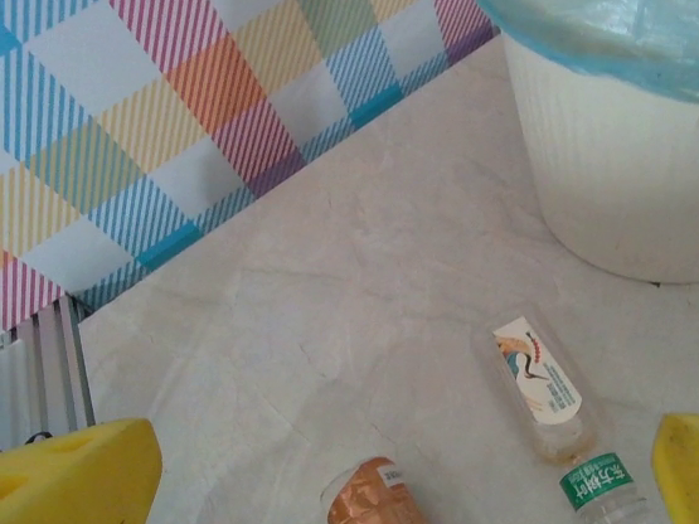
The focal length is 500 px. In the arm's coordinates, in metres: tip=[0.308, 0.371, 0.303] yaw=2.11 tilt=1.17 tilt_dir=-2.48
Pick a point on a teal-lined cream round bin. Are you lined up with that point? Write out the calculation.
Teal-lined cream round bin: at (659, 64)
Spot straight below the gripper: below the image
Offset right in the image: about 0.107 m
Offset up in the image: about 0.179 m
Image right, in the arm's axes = (cos(yaw), sin(yaw)) = (cos(2.11), sin(2.11)) = (-0.513, 0.858)
Image up, in the arm's axes = (-sin(yaw), cos(yaw)) = (-0.858, -0.513)
Move = offset right * image right + offset up * image up = 0.107 * (-0.513, 0.858) + 0.179 * (-0.858, -0.513) = (-0.208, 0.000) m
Target = tip + move = (0.308, 0.371) + (-0.208, 0.000) = (0.100, 0.371) m
Length of the move = sqrt((-0.208)^2 + 0.000^2) = 0.208 m
Lined up (within 0.02 m)? 0.208 >= 0.02, so no
